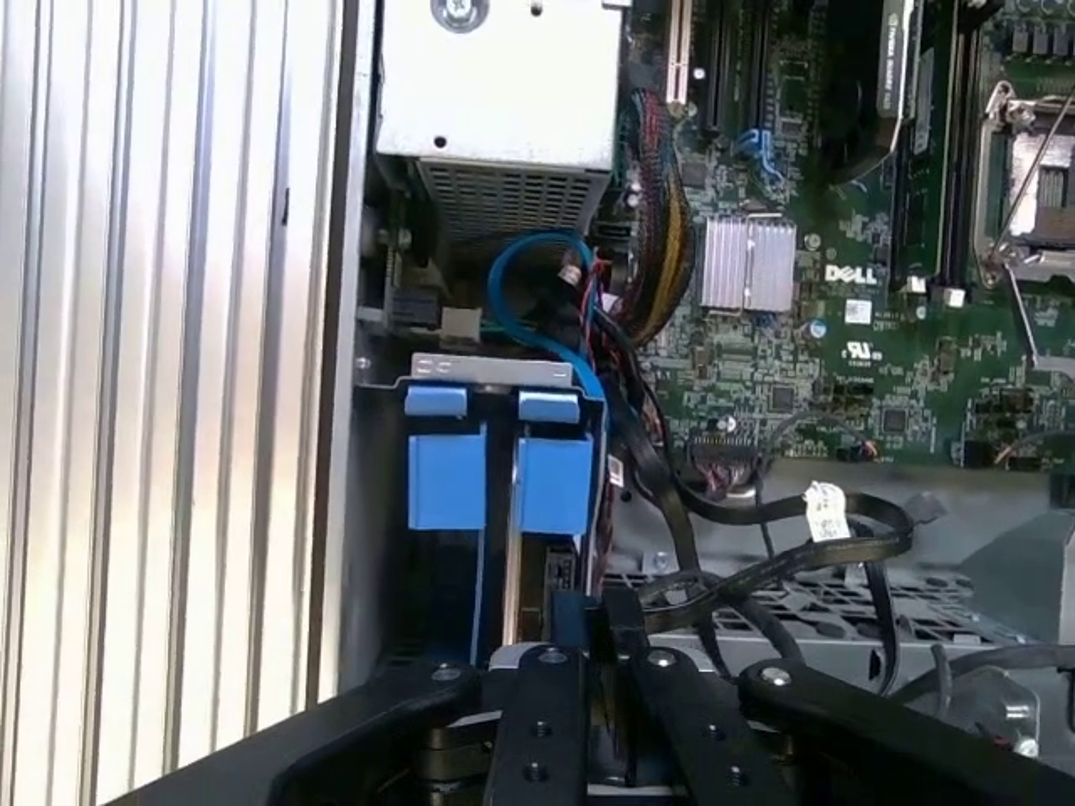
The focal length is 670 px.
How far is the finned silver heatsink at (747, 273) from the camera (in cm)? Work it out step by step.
True size ≈ 4.4 cm
Opposite edges: (746, 309), (750, 216)
Size in the image = √((750 - 746)² + (309 - 216)²) = 93 px
Depth = focal length × true size / size in the image = 670 × 4.4 / 93 = 31.7 cm
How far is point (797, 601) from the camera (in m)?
0.296
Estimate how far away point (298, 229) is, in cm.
33.3
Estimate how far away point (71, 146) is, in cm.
32.3
